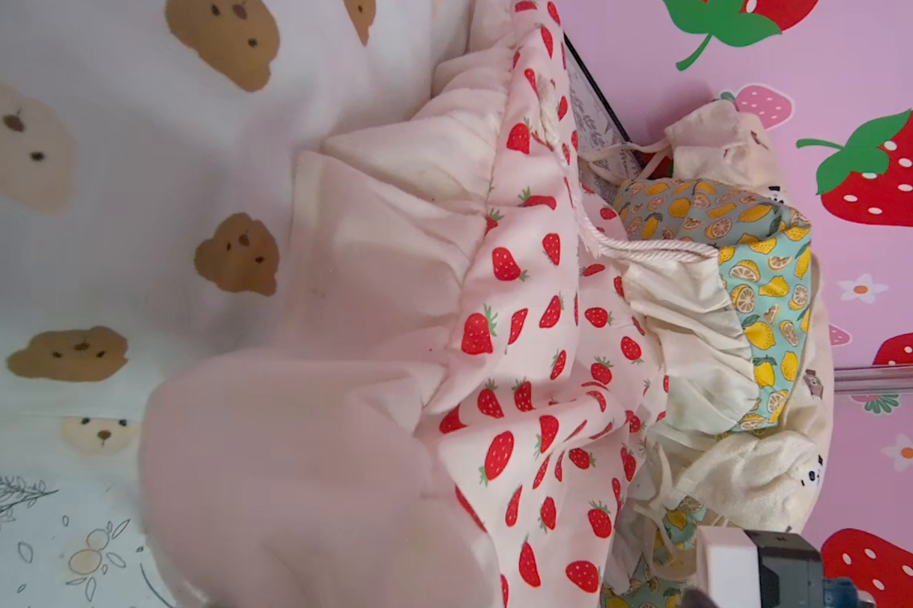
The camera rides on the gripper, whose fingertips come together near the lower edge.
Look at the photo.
Question: To get my fingers lined up with the lemon pillowcase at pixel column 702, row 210, which way and how far do I move sideways?
A: right by 16.7 centimeters B: left by 16.7 centimeters
Answer: A

Question: Along the approach vector, what's the offset from the TCP to the lemon pillowcase?
A: 9.2 centimeters B: 17.5 centimeters C: 33.3 centimeters D: 63.4 centimeters
Answer: C

